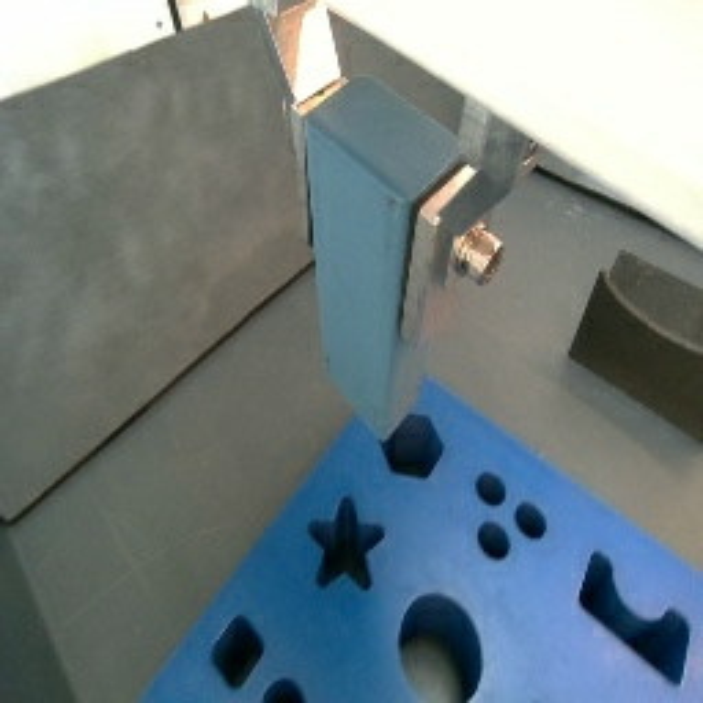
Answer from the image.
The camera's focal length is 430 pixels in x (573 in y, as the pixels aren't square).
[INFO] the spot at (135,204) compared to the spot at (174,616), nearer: the spot at (174,616)
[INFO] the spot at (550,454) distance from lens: 344 mm
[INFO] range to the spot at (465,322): 427 mm
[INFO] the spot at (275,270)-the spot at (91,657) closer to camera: the spot at (91,657)
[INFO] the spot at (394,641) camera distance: 225 mm
